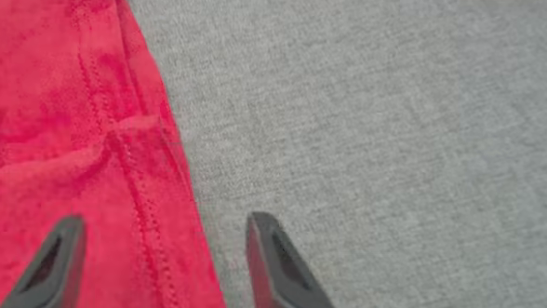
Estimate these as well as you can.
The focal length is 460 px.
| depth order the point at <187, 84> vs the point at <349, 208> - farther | the point at <187, 84> |
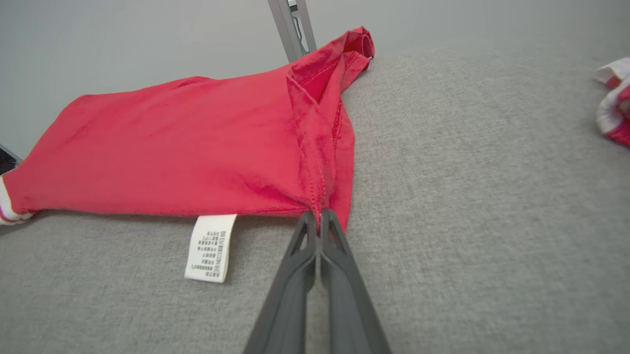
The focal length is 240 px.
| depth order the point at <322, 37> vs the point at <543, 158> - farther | the point at <322, 37> |
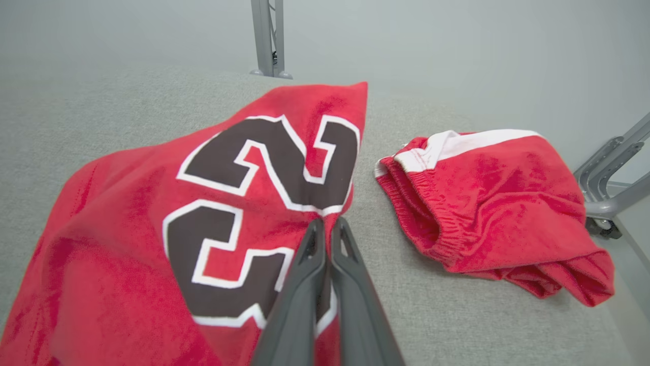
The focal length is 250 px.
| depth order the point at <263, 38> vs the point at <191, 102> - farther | the point at <263, 38> |
